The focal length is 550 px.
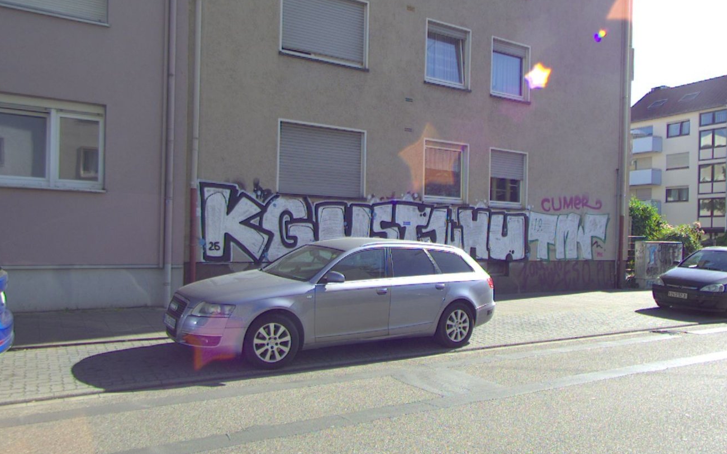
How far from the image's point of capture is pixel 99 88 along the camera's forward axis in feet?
30.6

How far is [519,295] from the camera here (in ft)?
43.8

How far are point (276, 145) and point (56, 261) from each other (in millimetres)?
4494

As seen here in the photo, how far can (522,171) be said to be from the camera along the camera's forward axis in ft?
48.8

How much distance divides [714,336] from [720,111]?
47700 mm

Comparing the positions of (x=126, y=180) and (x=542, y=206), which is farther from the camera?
(x=542, y=206)

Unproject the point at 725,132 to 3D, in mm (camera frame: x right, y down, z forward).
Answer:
(29107, -7323, 45092)

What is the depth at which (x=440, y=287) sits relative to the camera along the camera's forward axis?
7.73 metres

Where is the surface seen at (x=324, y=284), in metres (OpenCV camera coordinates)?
(-0.48, 0.68, 6.79)

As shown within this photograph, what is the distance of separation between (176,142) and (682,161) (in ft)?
161

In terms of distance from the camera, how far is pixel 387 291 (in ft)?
23.8

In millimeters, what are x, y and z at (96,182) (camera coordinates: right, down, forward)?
(-4661, -753, 9500)

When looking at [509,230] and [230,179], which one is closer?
[230,179]

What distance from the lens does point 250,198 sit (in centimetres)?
1081

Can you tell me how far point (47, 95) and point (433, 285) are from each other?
700 cm

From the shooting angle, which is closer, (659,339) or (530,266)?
(659,339)

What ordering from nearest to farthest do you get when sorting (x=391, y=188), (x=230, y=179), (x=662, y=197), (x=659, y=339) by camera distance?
1. (x=659, y=339)
2. (x=230, y=179)
3. (x=391, y=188)
4. (x=662, y=197)

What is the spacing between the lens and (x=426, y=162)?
13.4 metres

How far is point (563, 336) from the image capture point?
8757mm

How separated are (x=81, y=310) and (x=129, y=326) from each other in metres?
1.62

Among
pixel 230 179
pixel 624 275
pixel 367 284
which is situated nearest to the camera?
pixel 367 284

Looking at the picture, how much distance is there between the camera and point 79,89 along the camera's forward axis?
9161 millimetres

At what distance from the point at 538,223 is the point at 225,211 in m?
8.76
